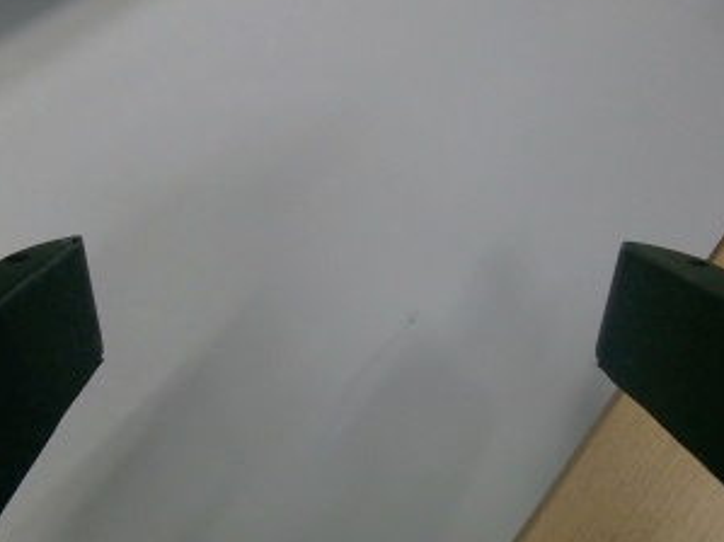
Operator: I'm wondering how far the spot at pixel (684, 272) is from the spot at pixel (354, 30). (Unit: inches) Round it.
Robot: roughly 5 in
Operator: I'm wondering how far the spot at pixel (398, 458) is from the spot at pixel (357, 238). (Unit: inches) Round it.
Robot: roughly 2 in
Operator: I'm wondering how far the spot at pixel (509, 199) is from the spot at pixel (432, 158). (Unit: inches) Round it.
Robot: roughly 1 in
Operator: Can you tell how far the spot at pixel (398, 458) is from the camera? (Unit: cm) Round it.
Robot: roughly 11 cm
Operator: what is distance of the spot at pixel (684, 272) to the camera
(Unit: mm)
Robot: roughly 74 mm
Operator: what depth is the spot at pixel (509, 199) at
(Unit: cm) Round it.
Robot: roughly 15 cm
